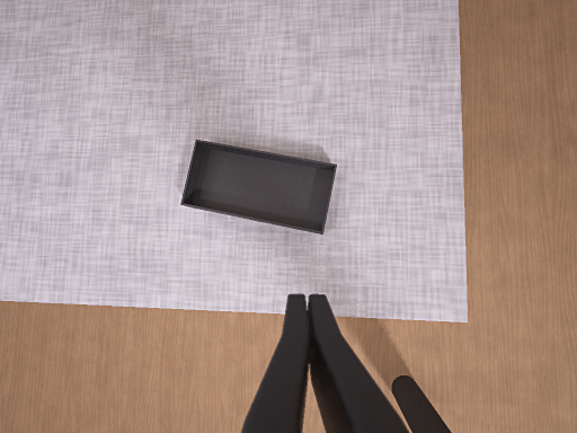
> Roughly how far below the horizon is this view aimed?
82°
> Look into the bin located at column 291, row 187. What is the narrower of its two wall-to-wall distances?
7.8 cm
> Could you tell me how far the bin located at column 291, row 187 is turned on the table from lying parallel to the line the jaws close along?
11°
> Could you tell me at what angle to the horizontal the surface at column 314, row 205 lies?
0°
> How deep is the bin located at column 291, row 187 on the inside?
2.5 cm
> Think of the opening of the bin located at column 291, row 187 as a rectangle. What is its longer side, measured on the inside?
17.1 cm
